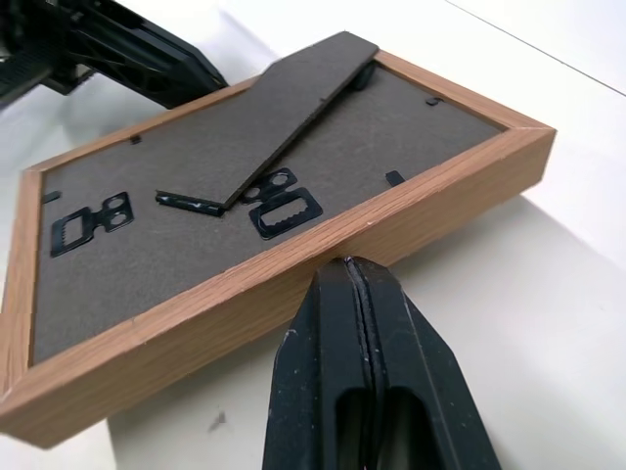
- Estimate the real-world distance between the surface at (x=216, y=315) and the surface at (x=387, y=453). Reply in plain English.
- Just about 2.0 in.
- The surface at (x=466, y=285) or the surface at (x=158, y=316), farther from camera? Reply in plain English.
- The surface at (x=466, y=285) is deeper.
- Estimate, in the real 3D scene, the distance from the surface at (x=466, y=285) to the surface at (x=225, y=266). Reply in plain English.
- About 3.4 in.
- how far away is the surface at (x=216, y=315) from the camera in this shot
Reply in plain English.
- Close to 3.8 in.
